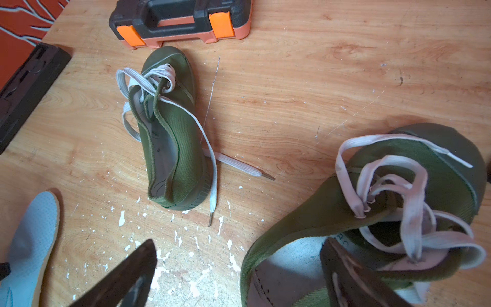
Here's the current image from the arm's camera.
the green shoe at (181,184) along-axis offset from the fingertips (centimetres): 9.2
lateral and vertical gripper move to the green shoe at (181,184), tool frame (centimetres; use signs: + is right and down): [-6.6, 3.0]
